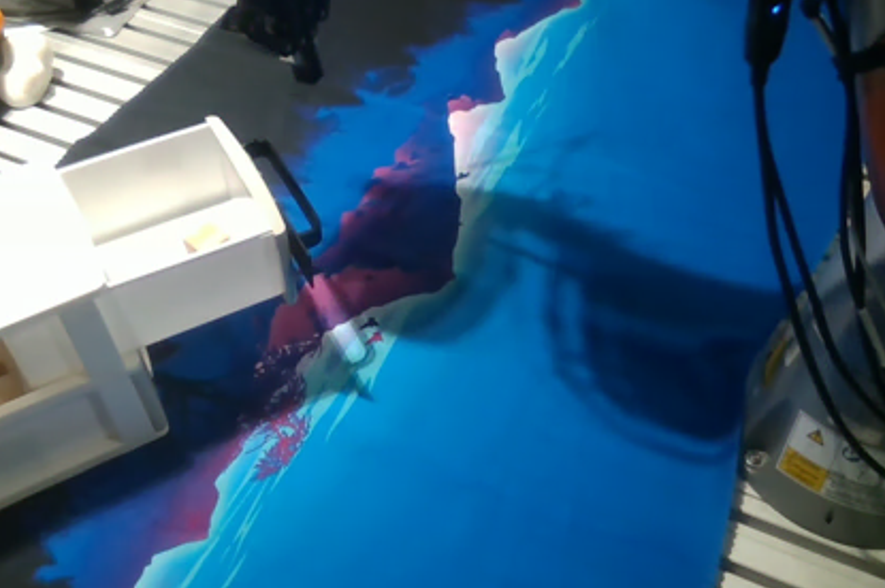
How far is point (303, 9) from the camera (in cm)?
79.3
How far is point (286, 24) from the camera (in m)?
0.782
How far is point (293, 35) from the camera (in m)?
0.790
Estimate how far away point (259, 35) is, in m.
0.756
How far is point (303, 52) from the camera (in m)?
0.809
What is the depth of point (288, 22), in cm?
77.8
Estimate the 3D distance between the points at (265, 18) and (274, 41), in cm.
3.1
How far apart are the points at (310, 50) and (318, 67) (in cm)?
1.7
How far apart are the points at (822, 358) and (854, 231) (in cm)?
9.3
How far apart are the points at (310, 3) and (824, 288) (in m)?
0.450
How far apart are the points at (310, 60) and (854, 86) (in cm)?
44.8
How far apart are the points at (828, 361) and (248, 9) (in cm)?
49.8
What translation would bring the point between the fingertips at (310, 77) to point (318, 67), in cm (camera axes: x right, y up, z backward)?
0.9, 0.7, 1.1
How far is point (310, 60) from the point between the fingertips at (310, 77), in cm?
2.5
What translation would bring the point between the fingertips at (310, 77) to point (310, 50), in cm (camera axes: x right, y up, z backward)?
0.3, 1.9, 2.0
